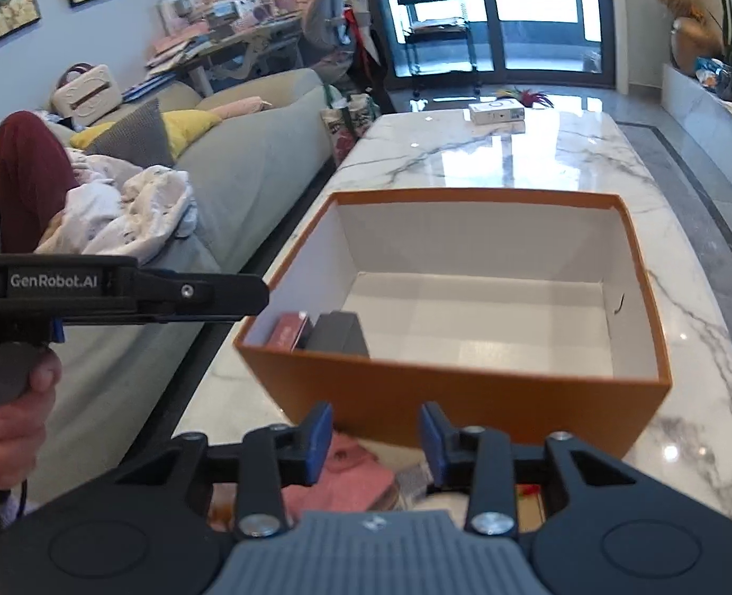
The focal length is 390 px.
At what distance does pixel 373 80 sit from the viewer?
73.77 inches

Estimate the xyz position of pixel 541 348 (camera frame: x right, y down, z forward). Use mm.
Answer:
(169, 48, 355)

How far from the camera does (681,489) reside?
217mm

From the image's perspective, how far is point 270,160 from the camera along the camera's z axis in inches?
46.50

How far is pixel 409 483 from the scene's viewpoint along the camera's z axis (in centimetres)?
27.0

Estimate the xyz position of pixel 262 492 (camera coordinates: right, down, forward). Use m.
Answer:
(-0.019, 0.035, 0.064)

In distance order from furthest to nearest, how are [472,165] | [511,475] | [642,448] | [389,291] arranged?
[472,165], [389,291], [642,448], [511,475]

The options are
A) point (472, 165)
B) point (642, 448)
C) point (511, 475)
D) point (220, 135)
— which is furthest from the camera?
point (220, 135)

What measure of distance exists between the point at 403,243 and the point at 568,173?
35.6 cm

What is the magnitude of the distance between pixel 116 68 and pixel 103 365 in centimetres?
163.6

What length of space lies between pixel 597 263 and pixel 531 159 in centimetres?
34.5

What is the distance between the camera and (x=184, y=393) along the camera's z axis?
3.177 ft

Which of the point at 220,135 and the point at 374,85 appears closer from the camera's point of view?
the point at 220,135

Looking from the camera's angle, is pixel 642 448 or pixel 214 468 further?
pixel 642 448

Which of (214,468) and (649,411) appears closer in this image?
(214,468)

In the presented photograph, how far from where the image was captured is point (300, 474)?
89mm

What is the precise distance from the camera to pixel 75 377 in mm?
626

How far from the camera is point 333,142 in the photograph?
59.63 inches

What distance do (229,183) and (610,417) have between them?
1.079 m

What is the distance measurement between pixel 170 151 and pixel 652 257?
1.249 meters

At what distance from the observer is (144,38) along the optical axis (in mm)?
1537

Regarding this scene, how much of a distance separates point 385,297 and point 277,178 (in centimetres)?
90.1

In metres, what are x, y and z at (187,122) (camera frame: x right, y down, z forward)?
(-0.647, -0.638, 1.231)
